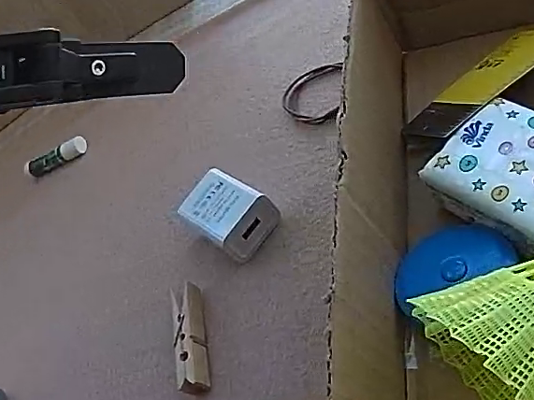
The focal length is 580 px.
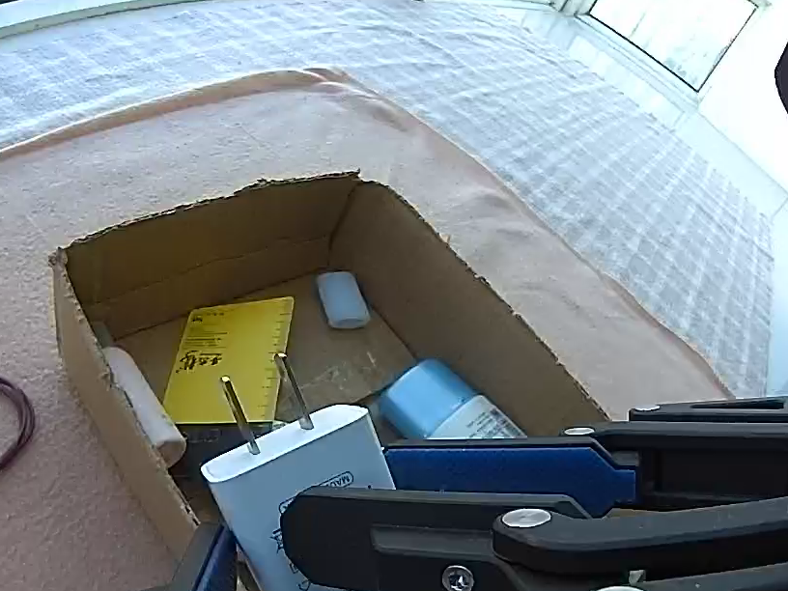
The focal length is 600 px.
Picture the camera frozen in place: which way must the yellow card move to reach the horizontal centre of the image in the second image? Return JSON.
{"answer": "right"}
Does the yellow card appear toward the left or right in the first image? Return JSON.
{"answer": "right"}
